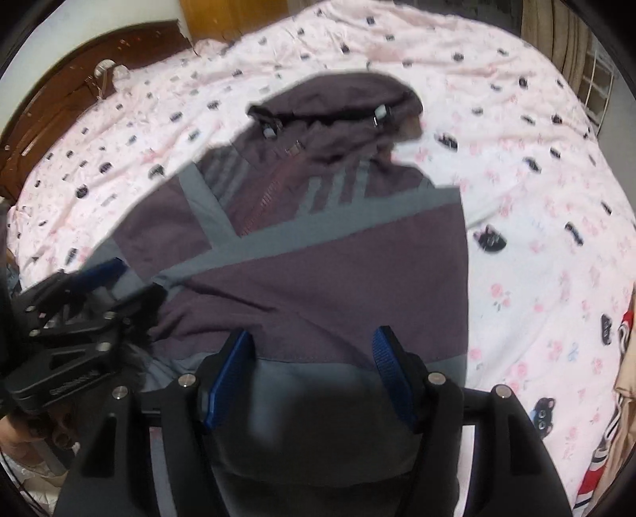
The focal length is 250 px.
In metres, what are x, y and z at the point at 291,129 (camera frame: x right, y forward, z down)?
(-0.024, 0.267, -0.171)

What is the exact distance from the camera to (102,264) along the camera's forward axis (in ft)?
0.531

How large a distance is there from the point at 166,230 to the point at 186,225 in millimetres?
24

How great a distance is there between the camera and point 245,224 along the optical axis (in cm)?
18.9

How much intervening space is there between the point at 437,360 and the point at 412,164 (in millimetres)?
193

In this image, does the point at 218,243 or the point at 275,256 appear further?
the point at 218,243

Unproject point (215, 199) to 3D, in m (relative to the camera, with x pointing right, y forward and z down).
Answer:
(-0.085, 0.203, -0.062)

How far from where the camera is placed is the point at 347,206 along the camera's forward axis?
0.548 ft

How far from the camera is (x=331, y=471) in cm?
8.8

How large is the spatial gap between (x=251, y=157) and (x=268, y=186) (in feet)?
0.146

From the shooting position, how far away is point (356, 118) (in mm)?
243

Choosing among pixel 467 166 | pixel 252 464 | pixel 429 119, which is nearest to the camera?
pixel 252 464

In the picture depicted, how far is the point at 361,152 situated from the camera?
20.3 cm

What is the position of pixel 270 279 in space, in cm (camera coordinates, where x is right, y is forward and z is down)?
(-2.4, 14.5, 0.7)

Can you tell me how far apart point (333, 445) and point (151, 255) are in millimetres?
203

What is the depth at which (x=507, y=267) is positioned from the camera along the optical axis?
0.148 m

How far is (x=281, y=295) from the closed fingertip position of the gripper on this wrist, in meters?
0.029

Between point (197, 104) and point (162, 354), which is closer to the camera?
point (162, 354)

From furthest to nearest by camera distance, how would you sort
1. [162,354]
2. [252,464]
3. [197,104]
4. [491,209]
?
1. [197,104]
2. [491,209]
3. [162,354]
4. [252,464]

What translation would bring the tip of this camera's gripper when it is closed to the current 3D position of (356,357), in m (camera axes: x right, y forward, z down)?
(0.022, -0.012, 0.008)

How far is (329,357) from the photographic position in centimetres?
11.9

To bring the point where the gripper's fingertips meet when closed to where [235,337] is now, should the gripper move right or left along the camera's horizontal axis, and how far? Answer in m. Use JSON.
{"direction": "left", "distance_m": 0.035}

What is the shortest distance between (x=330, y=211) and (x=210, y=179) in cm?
13.4

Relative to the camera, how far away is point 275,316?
0.434 feet

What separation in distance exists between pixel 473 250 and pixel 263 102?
1.051 feet

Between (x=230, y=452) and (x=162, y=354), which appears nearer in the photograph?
(x=230, y=452)

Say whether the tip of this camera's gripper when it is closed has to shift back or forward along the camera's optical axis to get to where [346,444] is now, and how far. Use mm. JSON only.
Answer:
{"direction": "back", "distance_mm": 34}
